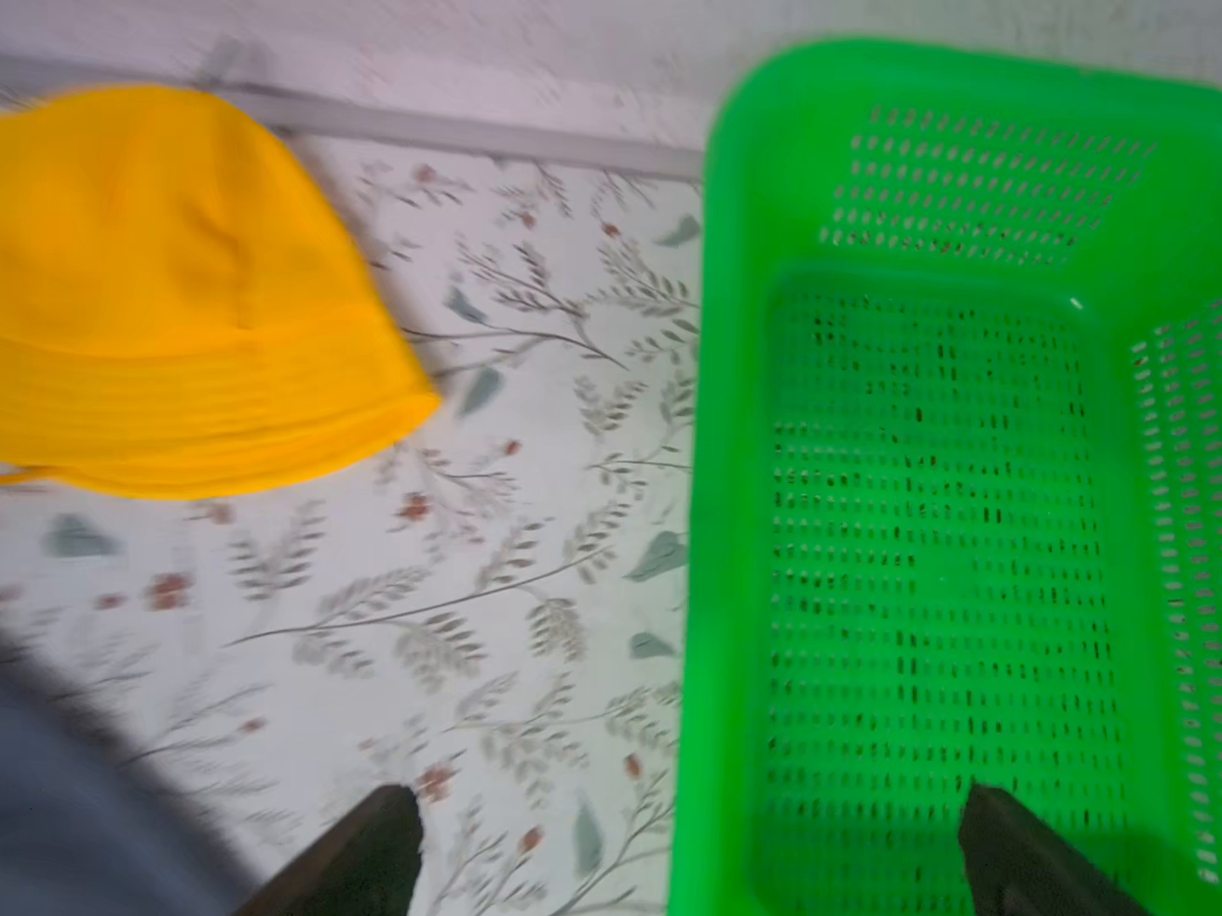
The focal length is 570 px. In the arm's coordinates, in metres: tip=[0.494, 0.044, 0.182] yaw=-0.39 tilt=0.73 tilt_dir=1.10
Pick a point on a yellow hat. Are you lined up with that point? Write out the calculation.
Yellow hat: pixel (141, 334)
Where the gripper would land, going straight down: (660, 715)
Gap right in the picture: about -0.239 m
Gap up in the picture: about 0.159 m
Picture right, in the arm's axes = (cos(yaw), sin(yaw)) = (cos(-0.39), sin(-0.39)) = (0.925, -0.380)
Picture up, in the arm's axes = (-sin(yaw), cos(yaw)) = (0.380, 0.925)
Move = gap right * picture right + gap up * picture up = -0.239 * (0.925, -0.380) + 0.159 * (0.380, 0.925) = (-0.161, 0.238) m
Target = tip + move = (0.494, 0.044) + (-0.161, 0.238) = (0.333, 0.282) m
Length of the move = sqrt((-0.161)^2 + 0.238^2) = 0.287 m
Lined up (within 0.02 m)? 0.287 >= 0.02, so no
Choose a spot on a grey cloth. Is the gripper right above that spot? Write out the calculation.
Grey cloth: pixel (50, 885)
Where the gripper would land, going straight down: (660, 715)
Gap right in the picture: about -0.243 m
Gap up in the picture: about -0.058 m
Picture right, in the arm's axes = (cos(yaw), sin(yaw)) = (cos(-0.39), sin(-0.39)) = (0.925, -0.380)
Picture up, in the arm's axes = (-sin(yaw), cos(yaw)) = (0.380, 0.925)
Move = gap right * picture right + gap up * picture up = -0.243 * (0.925, -0.380) + (-0.058) * (0.380, 0.925) = (-0.247, 0.039) m
Target = tip + move = (0.494, 0.044) + (-0.247, 0.039) = (0.247, 0.083) m
Length of the move = sqrt((-0.247)^2 + 0.039^2) = 0.250 m
Lined up (within 0.02 m)? 0.250 >= 0.02, so no
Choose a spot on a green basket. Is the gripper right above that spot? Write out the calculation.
Green basket: pixel (1075, 557)
Where the gripper would land, going straight down: (660, 715)
Gap right in the picture: about 0.210 m
Gap up in the picture: about 0.069 m
Picture right, in the arm's axes = (cos(yaw), sin(yaw)) = (cos(-0.39), sin(-0.39)) = (0.925, -0.380)
Picture up, in the arm's axes = (-sin(yaw), cos(yaw)) = (0.380, 0.925)
Move = gap right * picture right + gap up * picture up = 0.210 * (0.925, -0.380) + 0.069 * (0.380, 0.925) = (0.220, -0.016) m
Target = tip + move = (0.494, 0.044) + (0.220, -0.016) = (0.714, 0.028) m
Length of the move = sqrt(0.220^2 + (-0.016)^2) = 0.221 m
Lined up (within 0.02 m)? 0.221 >= 0.02, so no
